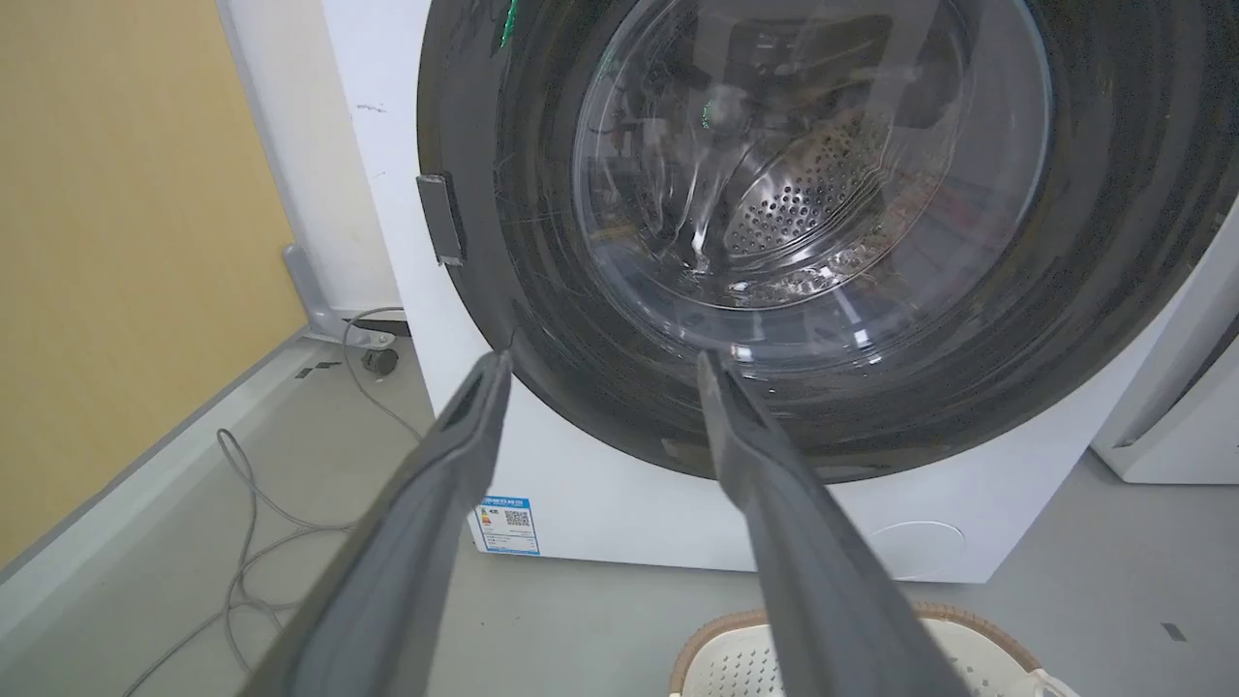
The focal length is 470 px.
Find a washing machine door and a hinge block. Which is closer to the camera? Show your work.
Washing machine door: pixel (812, 193), depth ≈ 36.5 cm
Hinge block: pixel (442, 218), depth ≈ 31.3 cm
Comparison: 31.3 < 36.5
Answer: hinge block
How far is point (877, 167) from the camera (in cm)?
34.5
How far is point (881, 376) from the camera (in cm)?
36.9
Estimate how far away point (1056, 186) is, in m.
0.279
